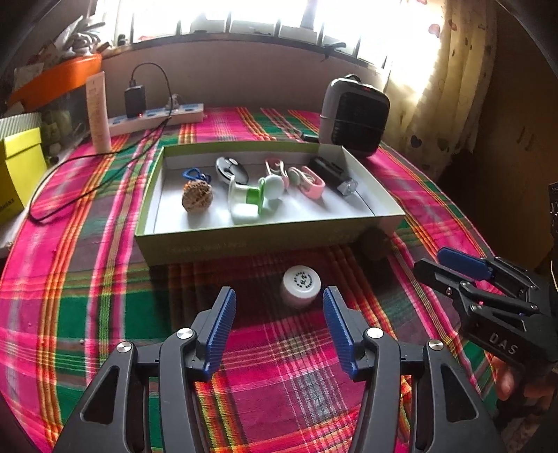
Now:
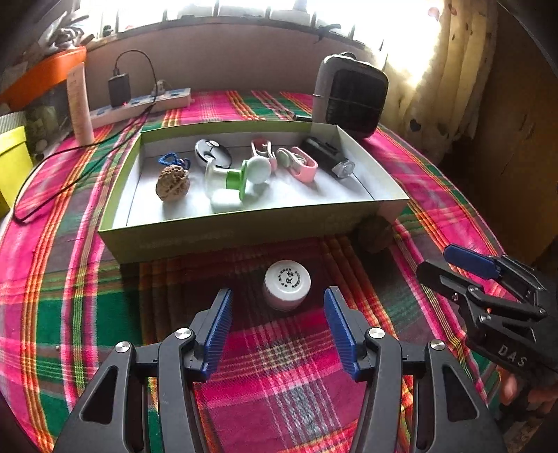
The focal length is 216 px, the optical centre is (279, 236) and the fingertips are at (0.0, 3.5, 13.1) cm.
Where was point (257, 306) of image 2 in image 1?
[275, 304]
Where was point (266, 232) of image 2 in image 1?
[282, 242]
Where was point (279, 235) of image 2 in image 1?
[293, 244]
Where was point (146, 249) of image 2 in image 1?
[175, 254]
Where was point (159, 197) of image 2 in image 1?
[185, 208]
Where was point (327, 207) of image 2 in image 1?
[333, 222]
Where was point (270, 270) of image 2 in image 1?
[286, 273]
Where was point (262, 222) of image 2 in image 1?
[277, 234]
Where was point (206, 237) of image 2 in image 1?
[229, 245]
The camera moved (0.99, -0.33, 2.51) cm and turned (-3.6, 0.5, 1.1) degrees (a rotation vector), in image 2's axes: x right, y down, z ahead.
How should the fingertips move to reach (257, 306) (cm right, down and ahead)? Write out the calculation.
In image 1: (275, 304)
Lens distortion: small
With the camera's turn undone = (275, 304) rotated by (3.6, -0.5, -1.1) degrees = (274, 289)
Parallax in x = 274 − 257 = 17 px
Pixels from centre = 274 − 279 = -5 px
Depth = (focal length × move right − pixels from centre × move ahead) / parallax = (216 × 0.99 − (-5) × 2.51) / 17 = (213.84 − (-12.55)) / 17 = 226.39 / 17 = 13.3 cm
Right of the camera ≈ -1.4 cm
Down from the camera ≈ 4.5 cm
Offset = (right, down, depth) − fingertips = (-1.4, 4.5, 13.3) − (0.0, 3.5, 13.1) = (-1.4, 1.0, 0.2) cm
Between the fingers? maybe
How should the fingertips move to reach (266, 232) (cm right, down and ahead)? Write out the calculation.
In image 1: (282, 242)
Lens distortion: small
With the camera's turn undone = (282, 242) rotated by (3.6, -0.5, -1.1) degrees = (280, 228)
Parallax in x = 280 − 266 = 14 px
Pixels from centre = 280 − 279 = 1 px
Depth = (focal length × move right − pixels from centre × move ahead) / parallax = (216 × 0.99 − 1 × 2.51) / 14 = (213.84 − 2.51) / 14 = 211.33 / 14 = 15.1 cm
Right of the camera = (x − centre x) × depth / focal length = (266 − 279) × 15.1 / 216 = -0.9 cm
Down from the camera = (y − centre y) × depth / focal length = (232 − 236) × 15.1 / 216 = -0.3 cm
Offset = (right, down, depth) − fingertips = (-0.9, -0.3, 15.1) − (0.0, 3.5, 13.1) = (-0.9, -3.8, 2.0) cm
Between the fingers? no
